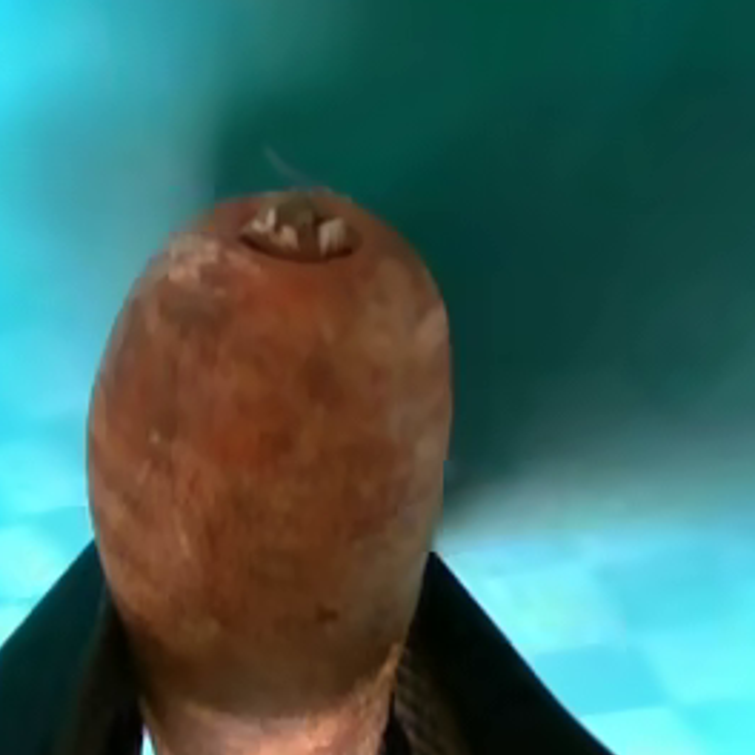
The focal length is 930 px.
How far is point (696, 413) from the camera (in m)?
0.09
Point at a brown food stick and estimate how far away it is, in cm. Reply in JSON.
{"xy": [270, 413], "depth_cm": 6.5}
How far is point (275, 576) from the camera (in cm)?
6.7
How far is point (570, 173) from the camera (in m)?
0.08
